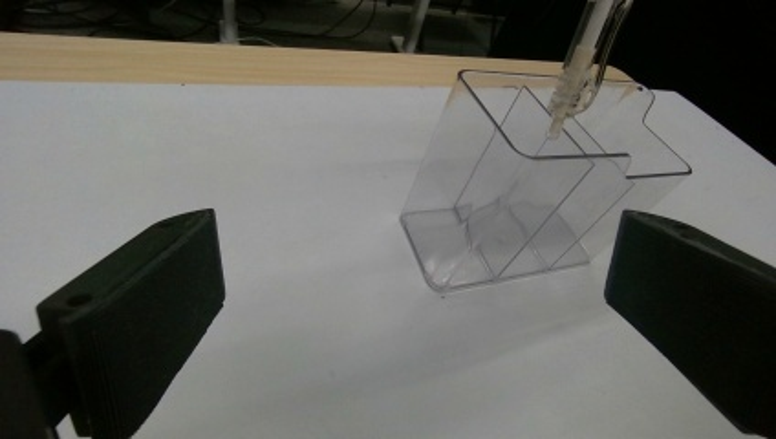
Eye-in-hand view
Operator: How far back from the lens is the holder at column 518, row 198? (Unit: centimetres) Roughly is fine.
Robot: ~17 cm
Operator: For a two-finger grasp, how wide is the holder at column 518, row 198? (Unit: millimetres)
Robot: ~144 mm
